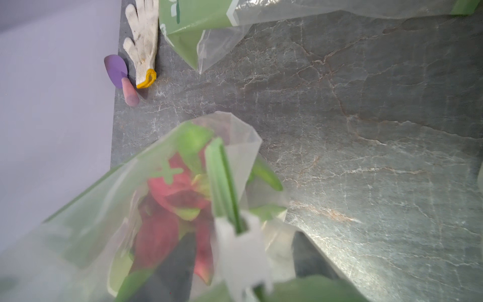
* **the bag at (203, 27) left/right of gripper:** Left
* **camera depth of the bag at (203, 27):** 170 millimetres
* **required vertical end effector shift to the bag at (203, 27), wrist frame:** 112 millimetres up
